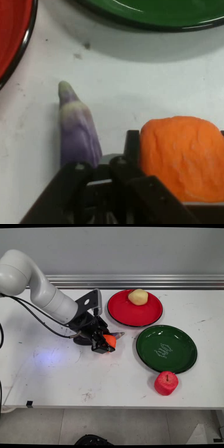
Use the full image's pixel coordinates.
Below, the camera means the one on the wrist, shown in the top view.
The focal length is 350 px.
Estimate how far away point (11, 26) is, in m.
0.28
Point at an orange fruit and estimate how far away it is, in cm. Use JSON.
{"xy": [187, 157], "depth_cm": 15.0}
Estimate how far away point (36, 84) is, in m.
0.27
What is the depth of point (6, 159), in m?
0.24
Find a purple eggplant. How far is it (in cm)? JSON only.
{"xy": [77, 129], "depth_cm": 21.5}
